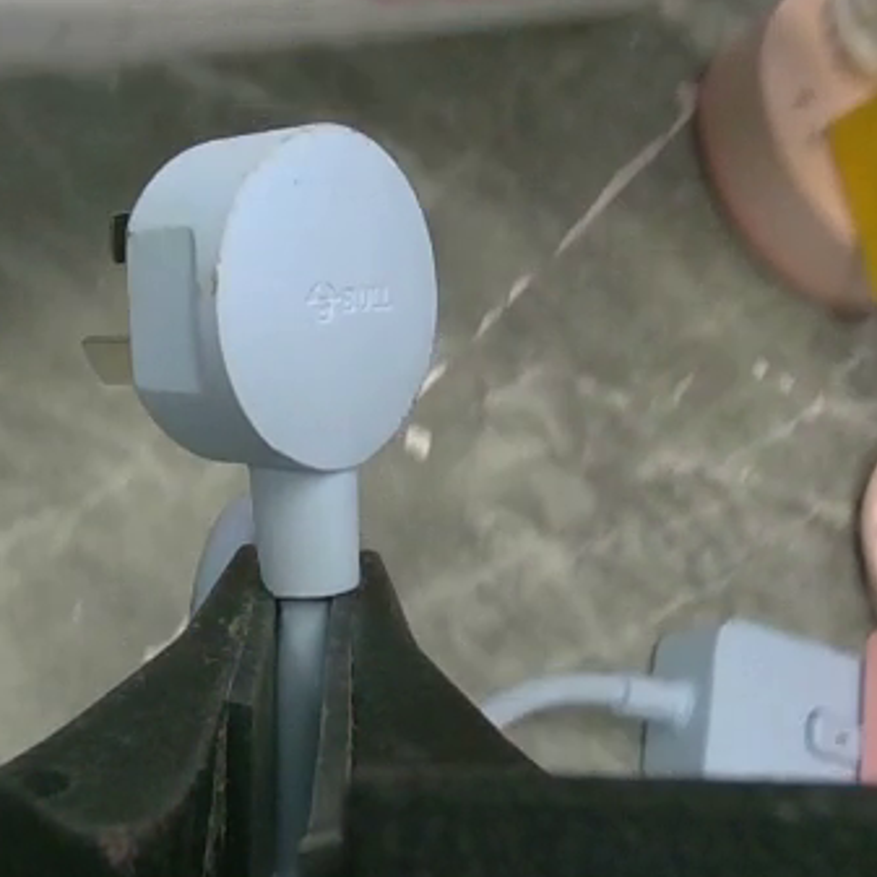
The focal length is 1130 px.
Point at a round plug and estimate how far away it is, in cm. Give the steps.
Position in the image: (277, 256)
Edge pixels: (271, 131), (300, 596)
Size in the image = √((300 − 271)² + (596 − 131)²) = 466 px
Real size ≈ 4.9 cm
Distance from the camera = focal length × real size / size in the image = 1130 × 4.9 / 466 = 11.9 cm
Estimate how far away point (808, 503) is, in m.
0.332
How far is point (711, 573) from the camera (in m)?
0.310
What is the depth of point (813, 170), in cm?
32.7
